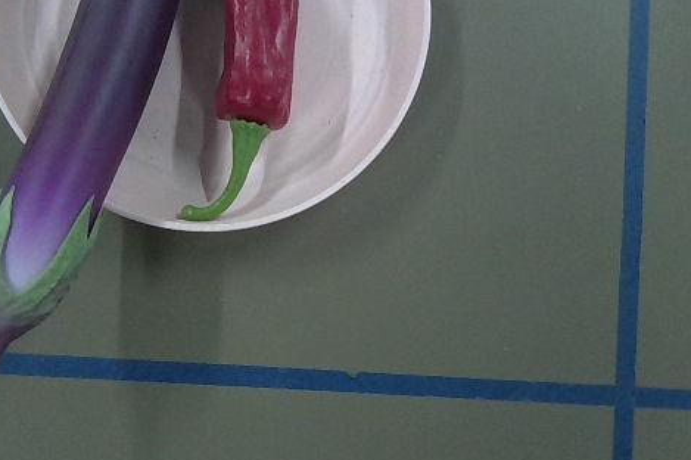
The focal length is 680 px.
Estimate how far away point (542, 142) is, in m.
0.34
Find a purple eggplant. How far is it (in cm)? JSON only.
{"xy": [36, 241], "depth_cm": 24.8}
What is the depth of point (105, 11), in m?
0.28
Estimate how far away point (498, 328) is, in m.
0.33
